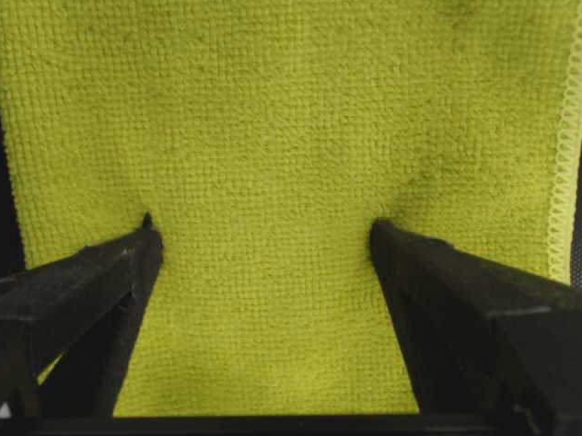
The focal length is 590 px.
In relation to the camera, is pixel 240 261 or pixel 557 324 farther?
pixel 240 261

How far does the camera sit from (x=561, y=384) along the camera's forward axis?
88mm

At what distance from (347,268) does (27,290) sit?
8.9 centimetres

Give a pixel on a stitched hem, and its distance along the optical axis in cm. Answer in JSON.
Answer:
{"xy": [563, 179], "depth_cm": 16.3}

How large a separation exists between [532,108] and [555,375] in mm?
93

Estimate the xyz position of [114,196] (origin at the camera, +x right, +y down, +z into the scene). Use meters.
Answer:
(-0.049, -0.006, 0.163)

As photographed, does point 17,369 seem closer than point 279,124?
Yes

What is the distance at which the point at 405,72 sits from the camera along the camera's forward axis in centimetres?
15.8

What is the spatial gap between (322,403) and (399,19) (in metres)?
0.111

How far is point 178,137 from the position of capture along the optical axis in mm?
158

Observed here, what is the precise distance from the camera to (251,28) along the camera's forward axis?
0.153 meters

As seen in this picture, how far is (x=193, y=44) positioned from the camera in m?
0.154

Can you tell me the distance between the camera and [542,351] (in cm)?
9.0

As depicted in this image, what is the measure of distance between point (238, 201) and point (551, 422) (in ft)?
0.330

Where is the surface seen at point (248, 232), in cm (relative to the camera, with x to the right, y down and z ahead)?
(-1.2, 0.4, 16.5)

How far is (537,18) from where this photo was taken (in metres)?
0.154

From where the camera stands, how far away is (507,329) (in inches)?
3.64
